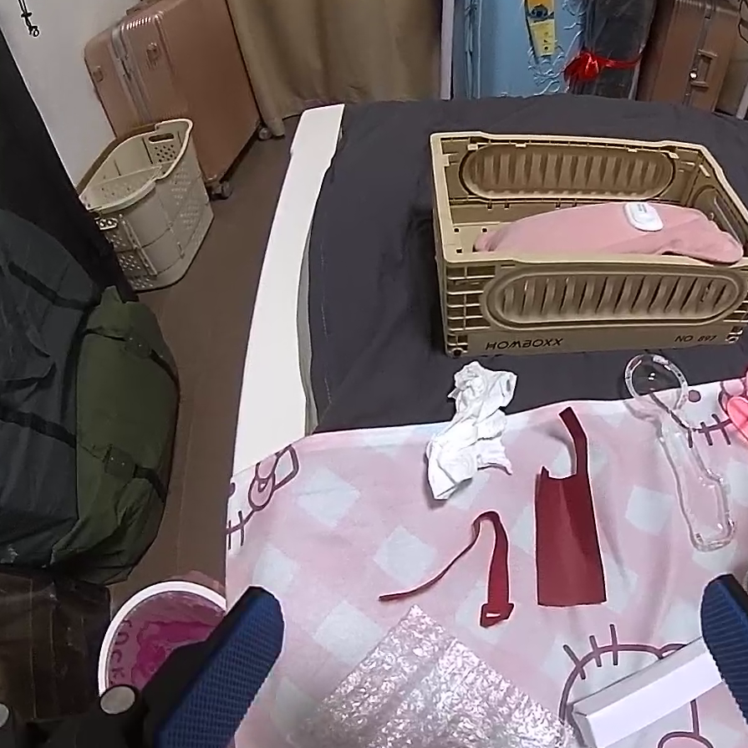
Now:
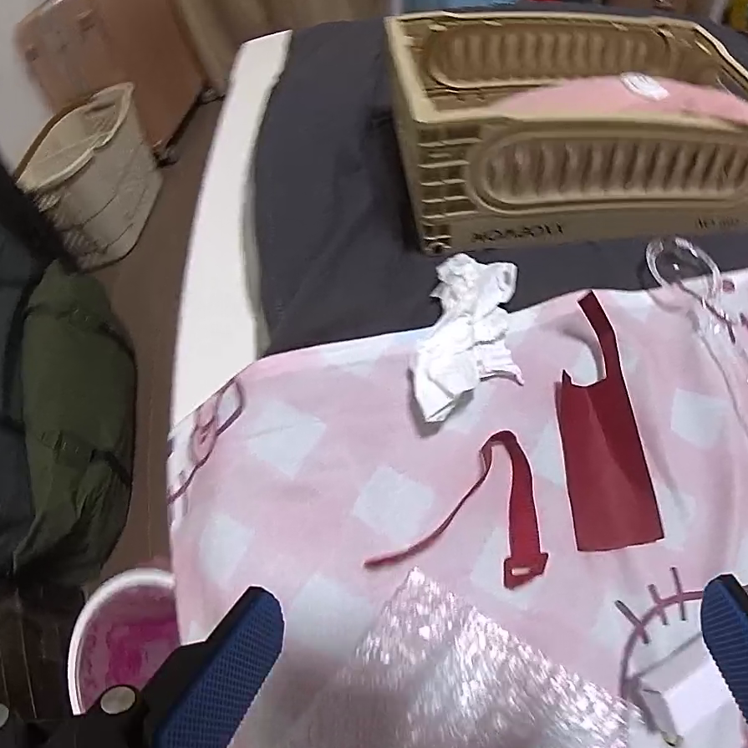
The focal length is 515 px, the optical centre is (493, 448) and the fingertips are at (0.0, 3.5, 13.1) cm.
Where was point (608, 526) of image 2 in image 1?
[564, 588]
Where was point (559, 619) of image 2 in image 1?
[518, 654]
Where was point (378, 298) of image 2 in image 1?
[407, 390]
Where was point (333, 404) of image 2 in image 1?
[366, 477]
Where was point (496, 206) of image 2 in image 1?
[506, 324]
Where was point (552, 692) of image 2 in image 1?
[506, 706]
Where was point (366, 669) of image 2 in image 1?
[372, 674]
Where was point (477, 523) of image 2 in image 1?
[465, 576]
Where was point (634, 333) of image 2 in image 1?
[606, 437]
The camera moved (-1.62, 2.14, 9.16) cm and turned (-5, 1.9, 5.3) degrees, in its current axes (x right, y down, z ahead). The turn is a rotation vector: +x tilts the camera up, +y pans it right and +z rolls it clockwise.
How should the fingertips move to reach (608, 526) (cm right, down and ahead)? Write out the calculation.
Match in image 1: (564, 588)
Lens distortion: small
With the camera's turn undone = (564, 588) rotated by (5, -1.9, -5.3) degrees = (556, 534)
Shift in x = 556 − 608 = -52 px
Pixels from centre = 556 − 493 = 63 px
Depth = (focal length × move right − pixels from centre × move ahead) / shift = (515 × (-1.62) − 63 × 9.16) / (-52) = (-834.3 − 577.08) / (-52) = -1411.38 / (-52) = 27.1 cm
Right of the camera ≈ 6.2 cm
Down from the camera ≈ 4.2 cm
From the fingertips = (right, down, depth) − fingertips = (6.2, 4.2, 27.1) − (0.0, 3.5, 13.1) = (6.2, 0.7, 14.0) cm
Would the fingertips close on that exact spot? no
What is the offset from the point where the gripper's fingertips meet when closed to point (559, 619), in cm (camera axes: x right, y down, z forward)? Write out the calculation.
Match in image 1: (518, 654)
Lens distortion: small
With the camera's turn undone = (518, 654) rotated by (5, -1.9, -5.3) degrees = (517, 601)
Shift in x = 517 − 559 = -42 px
Pixels from centre = 517 − 493 = 24 px
Depth = (focal length × move right − pixels from centre × move ahead) / shift = (515 × (-1.62) − 24 × 9.16) / (-42) = (-834.3 − 219.84) / (-42) = -1054.14 / (-42) = 25.1 cm
Right of the camera ≈ 3.3 cm
Down from the camera ≈ 8.7 cm
From the fingertips = (right, down, depth) − fingertips = (3.3, 8.7, 25.1) − (0.0, 3.5, 13.1) = (3.3, 5.2, 12.0) cm
Would the fingertips close on that exact spot? no
